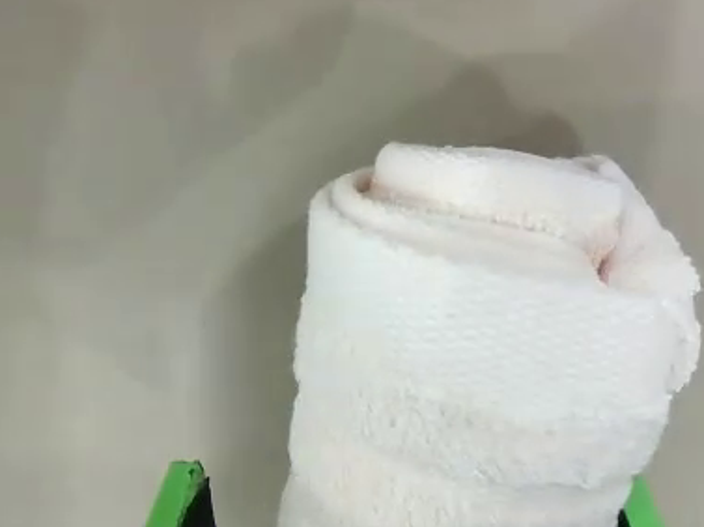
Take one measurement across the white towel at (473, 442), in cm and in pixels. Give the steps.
Physical size ≈ 6.2 cm
Edge pixels: (292, 425), (647, 460)
Size in the image = sqrt((647 - 292)^2 + (460 - 425)^2) = 357 px
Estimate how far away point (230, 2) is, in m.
0.145
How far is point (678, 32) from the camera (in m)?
0.143
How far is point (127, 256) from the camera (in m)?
0.165
